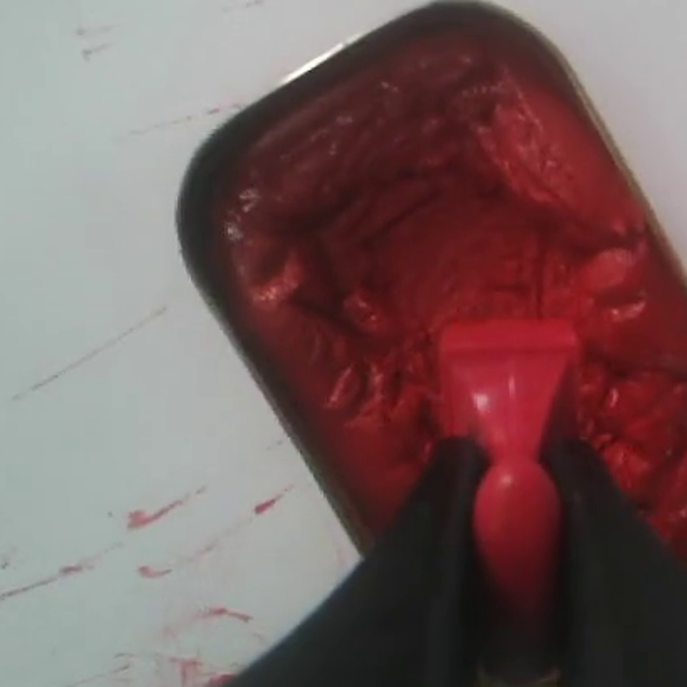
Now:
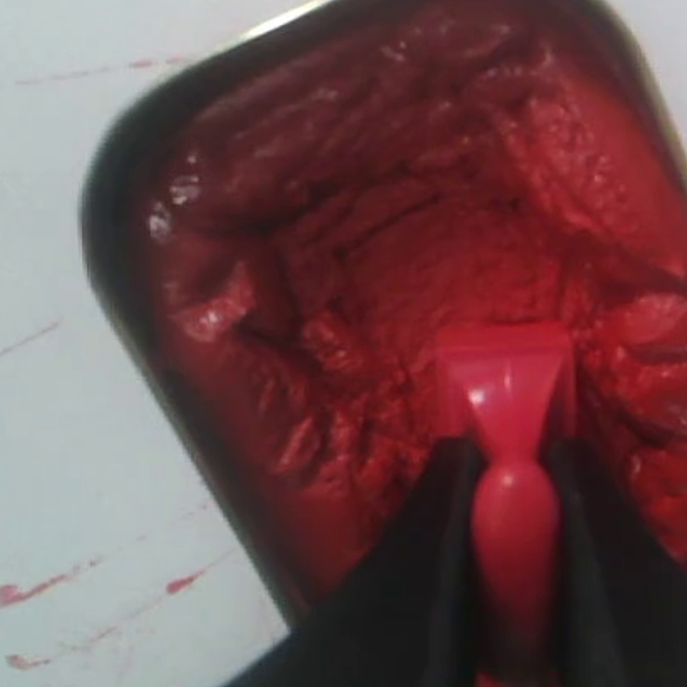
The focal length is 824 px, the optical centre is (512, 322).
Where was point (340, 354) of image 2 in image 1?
[372, 318]
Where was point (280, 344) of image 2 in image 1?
[324, 310]
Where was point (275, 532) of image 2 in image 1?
[329, 453]
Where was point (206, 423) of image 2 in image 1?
[273, 371]
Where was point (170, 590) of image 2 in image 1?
[257, 511]
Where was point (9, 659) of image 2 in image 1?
[141, 570]
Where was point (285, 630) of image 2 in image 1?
[348, 544]
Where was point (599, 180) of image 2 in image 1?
[551, 164]
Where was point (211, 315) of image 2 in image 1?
[273, 290]
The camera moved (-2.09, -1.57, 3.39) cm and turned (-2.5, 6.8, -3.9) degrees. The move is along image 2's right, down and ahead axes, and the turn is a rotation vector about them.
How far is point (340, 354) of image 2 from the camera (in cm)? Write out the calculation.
Match in image 1: (372, 318)
Lens distortion: small
Without the rotation = (372, 318) rotated by (2.5, -6.8, 3.9) degrees = (270, 268)
Disparity in y = 268 - 354 = -86 px
Pixels from centre = 268 - 322 = -54 px
Depth = (focal length · move down - pixels from centre · move ahead) / disparity = (824 · (-1.57) - (-54) · 3.39) / (-86) = (-1293.68 - (-183.06)) / (-86) = -1110.62 / (-86) = 12.9 cm
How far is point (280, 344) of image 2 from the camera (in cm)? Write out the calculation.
Match in image 1: (324, 310)
Lens distortion: small
Without the rotation = (324, 310) rotated by (2.5, -6.8, 3.9) degrees = (220, 256)
Disparity in y = 256 - 344 = -88 px
Pixels from centre = 256 - 322 = -66 px
Depth = (focal length · move down - pixels from centre · move ahead) / disparity = (824 · (-1.57) - (-66) · 3.39) / (-88) = (-1293.68 - (-223.74)) / (-88) = -1069.94 / (-88) = 12.2 cm
